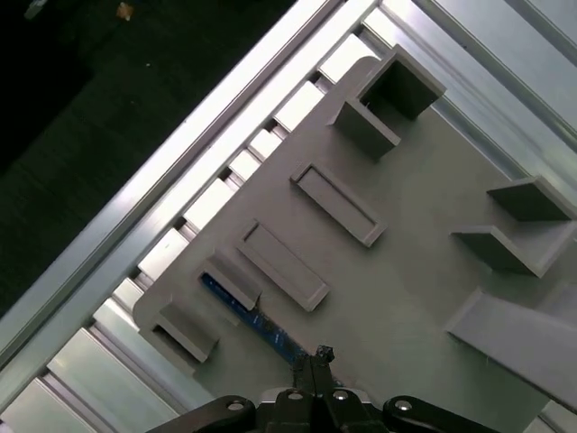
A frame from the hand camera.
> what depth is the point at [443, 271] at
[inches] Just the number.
8
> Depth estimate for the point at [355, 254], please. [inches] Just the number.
8
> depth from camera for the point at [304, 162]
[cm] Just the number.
20
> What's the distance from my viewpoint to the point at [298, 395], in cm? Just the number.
12
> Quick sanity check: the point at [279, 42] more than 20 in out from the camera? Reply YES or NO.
NO.
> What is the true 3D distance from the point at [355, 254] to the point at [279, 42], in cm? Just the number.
13
